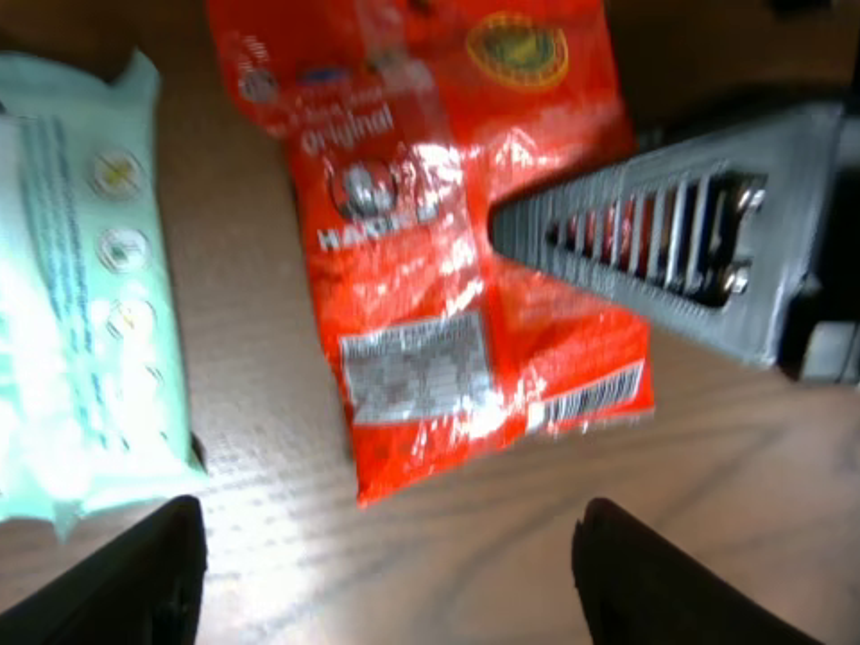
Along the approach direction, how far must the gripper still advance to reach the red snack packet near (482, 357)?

89mm along the approach axis.

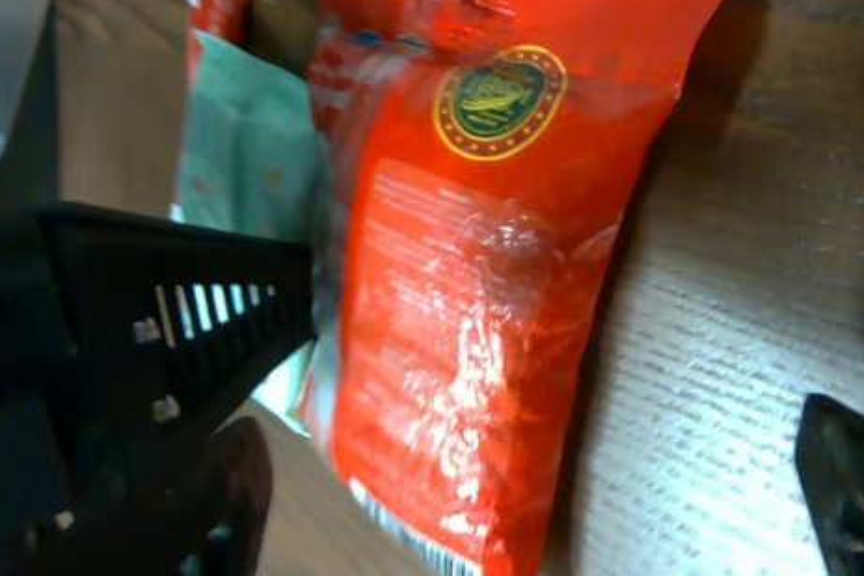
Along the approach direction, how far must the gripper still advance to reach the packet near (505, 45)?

65mm along the approach axis.

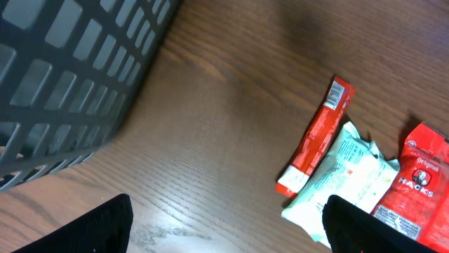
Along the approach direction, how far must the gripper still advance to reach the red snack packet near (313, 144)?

161mm along the approach axis.

